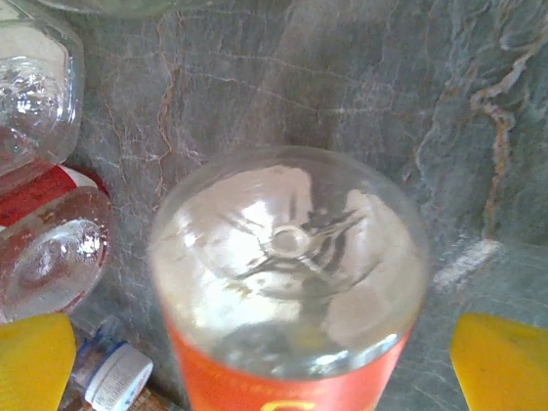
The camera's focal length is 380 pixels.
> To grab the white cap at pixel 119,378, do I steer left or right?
left
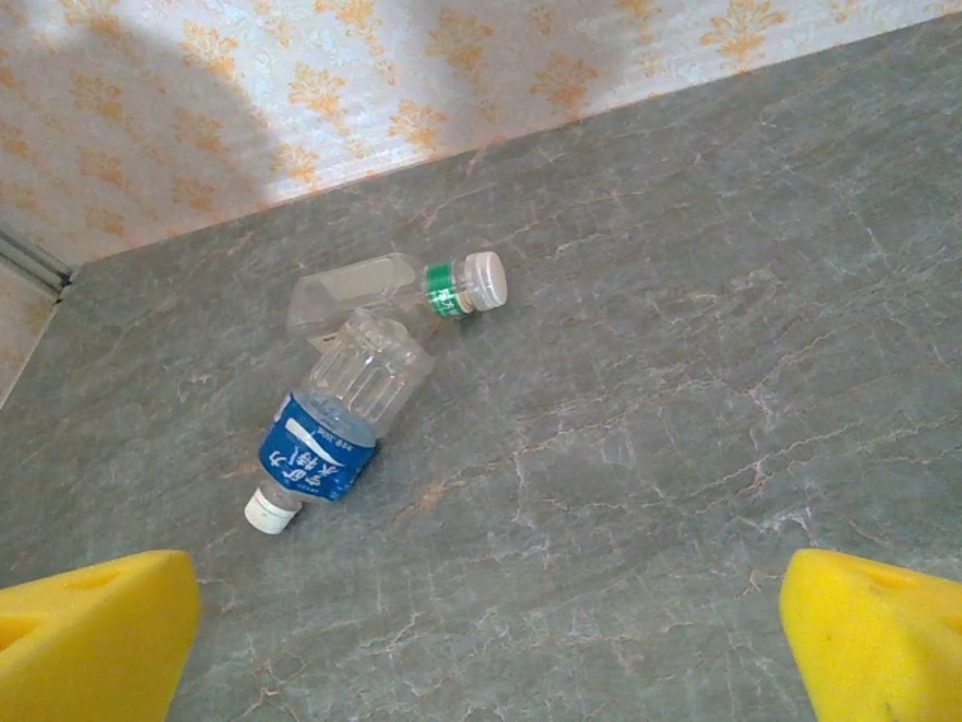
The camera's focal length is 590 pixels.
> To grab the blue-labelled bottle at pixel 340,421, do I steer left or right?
left
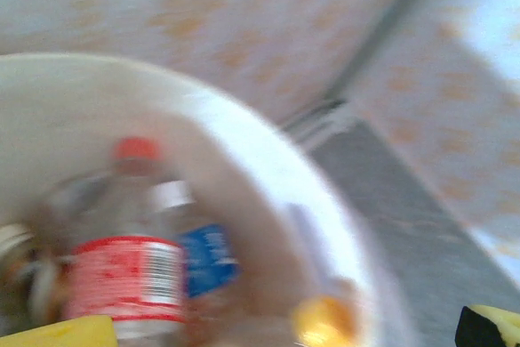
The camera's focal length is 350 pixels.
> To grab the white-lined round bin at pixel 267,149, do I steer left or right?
left
